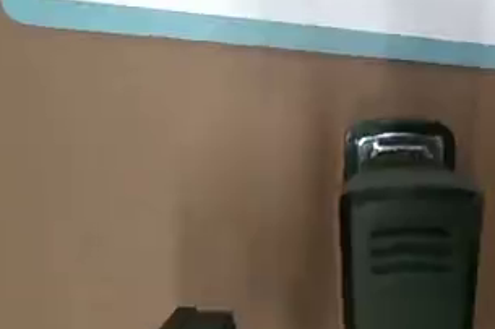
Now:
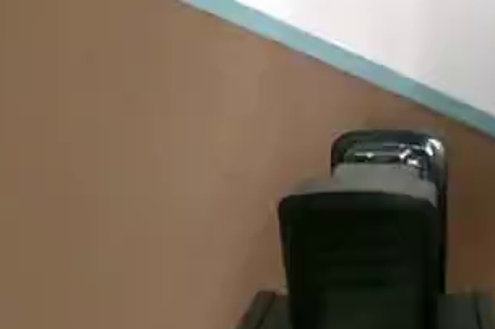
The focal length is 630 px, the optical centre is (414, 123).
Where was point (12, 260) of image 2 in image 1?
out of view
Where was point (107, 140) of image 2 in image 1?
[36, 226]
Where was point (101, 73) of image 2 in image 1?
out of view
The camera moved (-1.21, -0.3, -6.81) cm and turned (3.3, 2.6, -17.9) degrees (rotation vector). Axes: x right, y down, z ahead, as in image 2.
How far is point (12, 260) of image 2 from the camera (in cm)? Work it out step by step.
Match in image 1: out of view, so can't triangulate
Depth ≈ 28.0 cm
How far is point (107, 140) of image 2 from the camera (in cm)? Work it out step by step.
Match in image 1: (36, 226)
Lens distortion: small
Without the rotation = (36, 226) rotated by (-3.3, -2.6, 17.9) degrees = (-26, 136)
Shift in x = -26 − 107 = -133 px
Pixels from centre = -26 − 414 = -440 px
Depth = (focal length × move right − pixels from centre × move ahead) ÷ shift = (630 × (-1.21) − (-440) × (-6.81)) ÷ (-133) = (-762.3 − 2996.4) ÷ (-133) = -3758.7 ÷ (-133) = 28.3 cm
